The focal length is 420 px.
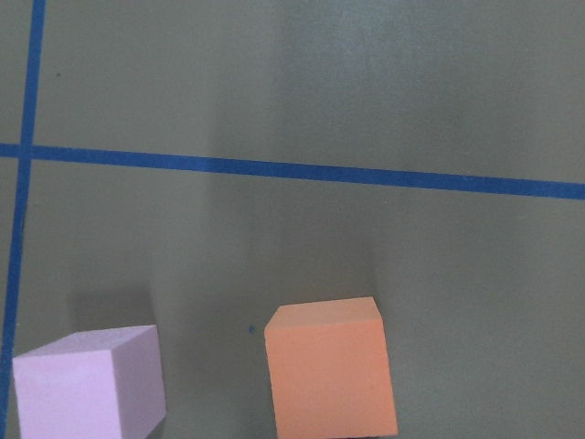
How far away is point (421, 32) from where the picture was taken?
0.891 ft

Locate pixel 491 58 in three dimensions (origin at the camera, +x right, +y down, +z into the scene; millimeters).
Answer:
(126, -101, 267)

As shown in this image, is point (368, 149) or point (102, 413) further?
point (368, 149)

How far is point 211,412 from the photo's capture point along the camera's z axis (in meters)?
0.291

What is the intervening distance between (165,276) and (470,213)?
0.208 meters

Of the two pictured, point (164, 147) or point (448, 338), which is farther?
point (164, 147)

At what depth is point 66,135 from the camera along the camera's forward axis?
301 millimetres

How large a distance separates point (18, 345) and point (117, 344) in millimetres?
117

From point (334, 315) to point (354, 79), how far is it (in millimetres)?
153

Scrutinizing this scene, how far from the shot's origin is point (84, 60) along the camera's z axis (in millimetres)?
299

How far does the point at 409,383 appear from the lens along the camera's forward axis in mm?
276

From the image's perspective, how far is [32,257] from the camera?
305 mm

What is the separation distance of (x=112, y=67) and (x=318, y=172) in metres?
0.163

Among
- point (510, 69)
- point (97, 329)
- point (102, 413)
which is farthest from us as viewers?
point (97, 329)

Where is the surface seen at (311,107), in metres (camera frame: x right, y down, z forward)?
(0.012, -0.074, 0.281)

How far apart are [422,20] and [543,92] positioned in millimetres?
88

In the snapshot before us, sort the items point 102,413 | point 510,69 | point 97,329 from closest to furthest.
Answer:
point 102,413 → point 510,69 → point 97,329

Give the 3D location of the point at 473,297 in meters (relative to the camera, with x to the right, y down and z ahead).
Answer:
(0.116, 0.051, 0.270)

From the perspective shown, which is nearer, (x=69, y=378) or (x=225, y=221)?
(x=69, y=378)

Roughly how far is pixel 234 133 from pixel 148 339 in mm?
149

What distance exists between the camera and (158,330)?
11.62 inches

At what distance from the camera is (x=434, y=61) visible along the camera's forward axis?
0.889 ft

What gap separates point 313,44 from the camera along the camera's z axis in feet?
0.918
